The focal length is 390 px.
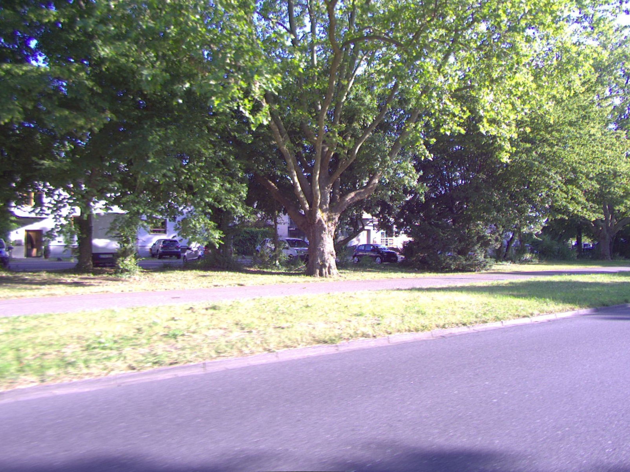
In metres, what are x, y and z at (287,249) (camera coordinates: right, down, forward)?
(-1.65, 0.74, 23.00)

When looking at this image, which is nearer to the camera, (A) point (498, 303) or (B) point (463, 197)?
(A) point (498, 303)

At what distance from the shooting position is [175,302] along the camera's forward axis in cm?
807

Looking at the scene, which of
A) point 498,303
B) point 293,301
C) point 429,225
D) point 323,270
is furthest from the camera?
point 429,225

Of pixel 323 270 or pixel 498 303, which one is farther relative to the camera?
pixel 323 270

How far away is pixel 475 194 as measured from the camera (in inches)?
1046

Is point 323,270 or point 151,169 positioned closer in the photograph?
point 151,169

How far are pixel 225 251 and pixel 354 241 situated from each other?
32274mm

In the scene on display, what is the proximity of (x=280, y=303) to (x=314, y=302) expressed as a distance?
74 cm

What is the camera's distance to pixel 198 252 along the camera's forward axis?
19515mm

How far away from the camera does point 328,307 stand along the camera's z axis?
298 inches

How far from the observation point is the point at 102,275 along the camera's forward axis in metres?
13.6

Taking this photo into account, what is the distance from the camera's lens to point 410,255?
2398 cm

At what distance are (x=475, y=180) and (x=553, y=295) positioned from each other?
13.9m

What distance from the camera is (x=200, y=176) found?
12.9 meters

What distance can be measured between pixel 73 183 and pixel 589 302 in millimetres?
14453

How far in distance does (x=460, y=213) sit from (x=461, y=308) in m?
17.7

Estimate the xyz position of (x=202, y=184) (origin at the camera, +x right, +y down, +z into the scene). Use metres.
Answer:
(-3.75, -1.65, 12.86)

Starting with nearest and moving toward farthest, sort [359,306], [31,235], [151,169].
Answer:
[359,306], [151,169], [31,235]

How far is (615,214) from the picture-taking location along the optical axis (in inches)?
1758

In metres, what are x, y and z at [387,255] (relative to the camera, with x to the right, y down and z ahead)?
(4.98, 1.33, 26.92)

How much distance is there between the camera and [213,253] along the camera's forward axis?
58.4 ft

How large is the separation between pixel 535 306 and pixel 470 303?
1583 mm
